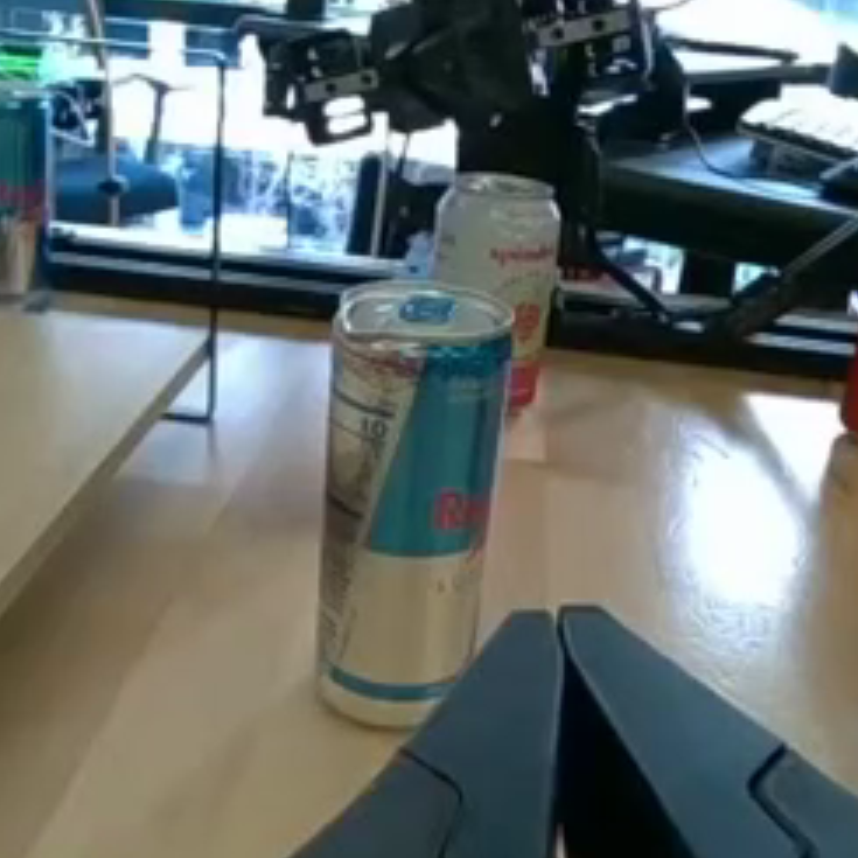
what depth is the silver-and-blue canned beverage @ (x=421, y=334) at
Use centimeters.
Approximately 31.3 cm.
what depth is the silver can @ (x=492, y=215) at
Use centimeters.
Approximately 57.5 cm.
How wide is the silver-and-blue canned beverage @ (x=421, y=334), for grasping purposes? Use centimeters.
Approximately 4.8 cm.
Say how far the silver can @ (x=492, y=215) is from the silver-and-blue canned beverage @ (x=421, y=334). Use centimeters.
Approximately 27.8 cm.
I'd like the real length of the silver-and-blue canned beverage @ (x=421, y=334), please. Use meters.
Approximately 0.138 m.
